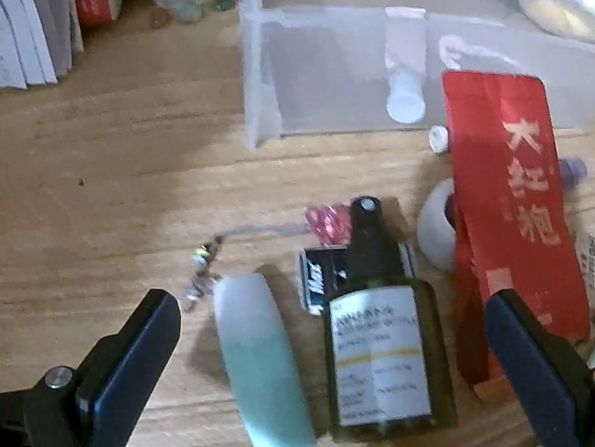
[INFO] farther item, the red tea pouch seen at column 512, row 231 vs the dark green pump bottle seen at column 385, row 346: The red tea pouch
